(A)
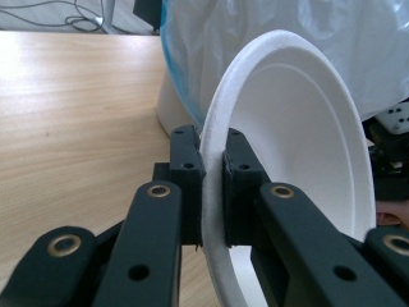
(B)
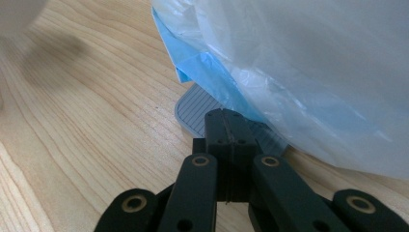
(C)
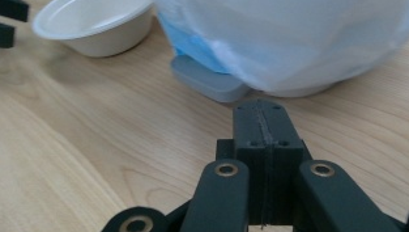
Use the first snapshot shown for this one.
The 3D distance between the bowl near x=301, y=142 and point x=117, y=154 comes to 19.2 centimeters.
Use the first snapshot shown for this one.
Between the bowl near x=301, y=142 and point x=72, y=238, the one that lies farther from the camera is the bowl near x=301, y=142.
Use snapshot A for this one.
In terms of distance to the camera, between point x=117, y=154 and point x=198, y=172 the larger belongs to point x=117, y=154.
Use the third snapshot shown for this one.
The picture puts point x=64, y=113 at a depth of 26.3 centimeters.
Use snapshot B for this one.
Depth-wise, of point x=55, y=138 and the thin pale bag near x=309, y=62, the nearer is the thin pale bag near x=309, y=62.
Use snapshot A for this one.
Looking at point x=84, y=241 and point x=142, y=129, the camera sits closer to point x=84, y=241.
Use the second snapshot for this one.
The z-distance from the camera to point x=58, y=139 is 14.2 centimeters.
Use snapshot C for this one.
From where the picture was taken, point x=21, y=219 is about 19.8 centimeters away.
